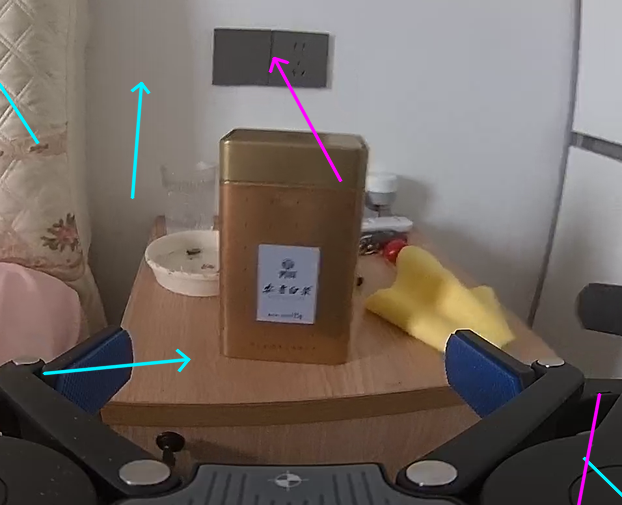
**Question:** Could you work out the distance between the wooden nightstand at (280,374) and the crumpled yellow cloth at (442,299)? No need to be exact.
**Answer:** ~17 centimeters

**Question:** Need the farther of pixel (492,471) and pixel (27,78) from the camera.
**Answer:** pixel (27,78)

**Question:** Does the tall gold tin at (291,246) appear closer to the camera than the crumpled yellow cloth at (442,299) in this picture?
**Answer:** yes

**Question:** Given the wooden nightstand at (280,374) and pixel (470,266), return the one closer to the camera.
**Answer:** the wooden nightstand at (280,374)

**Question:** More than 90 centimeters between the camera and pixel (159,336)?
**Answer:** no

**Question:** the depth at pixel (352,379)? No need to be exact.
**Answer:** ~37 centimeters

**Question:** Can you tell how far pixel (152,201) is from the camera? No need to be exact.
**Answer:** ~71 centimeters

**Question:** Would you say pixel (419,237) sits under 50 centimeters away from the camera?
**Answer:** no

